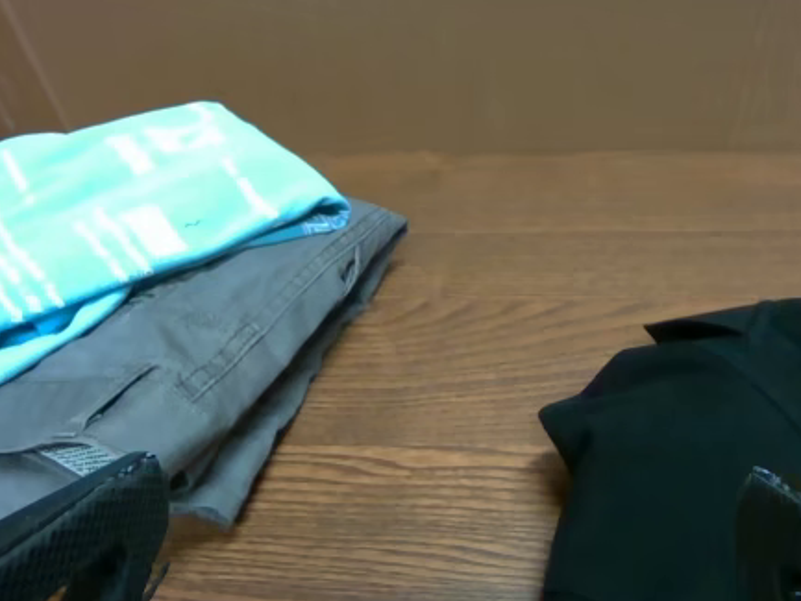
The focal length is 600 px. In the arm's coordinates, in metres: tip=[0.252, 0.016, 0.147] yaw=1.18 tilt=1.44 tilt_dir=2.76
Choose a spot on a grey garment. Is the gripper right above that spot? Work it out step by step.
Grey garment: pixel (178, 385)
Where the gripper would land: below the picture
Offset right in the picture ≈ -0.115 m
Offset up in the picture ≈ 0.116 m
Picture right, in the arm's axes = (cos(yaw), sin(yaw)) = (cos(1.18), sin(1.18)) = (0.381, 0.925)
Picture up, in the arm's axes = (-sin(yaw), cos(yaw)) = (-0.925, 0.381)
Move = offset right × picture right + offset up × picture up = -0.115 × (0.381, 0.925) + 0.116 × (-0.925, 0.381) = (-0.151, -0.062) m
New position = tip + move = (0.252, 0.016) + (-0.151, -0.062) = (0.101, -0.046) m
Length of the move = √((-0.151)² + (-0.062)²) = 0.163 m
Lined up (within 0.02 m)? 0.163 ≥ 0.02, so no
